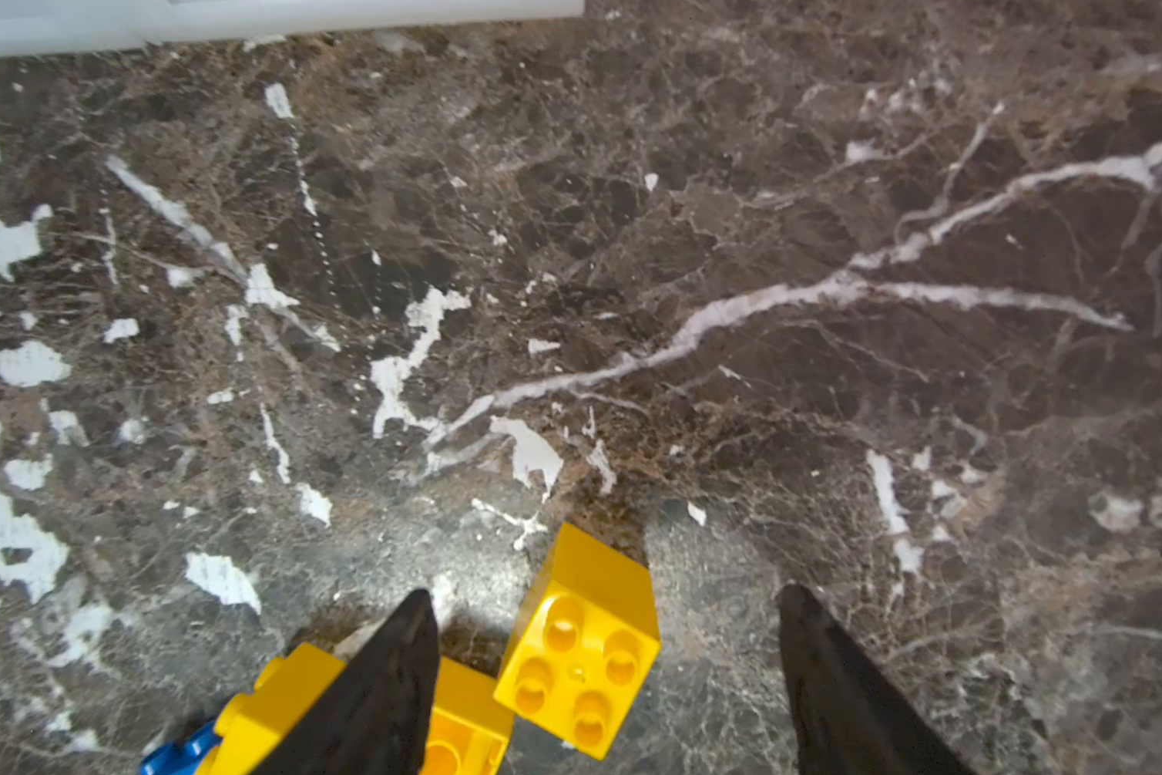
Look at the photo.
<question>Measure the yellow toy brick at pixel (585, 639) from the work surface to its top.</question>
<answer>roughly 4.1 cm</answer>
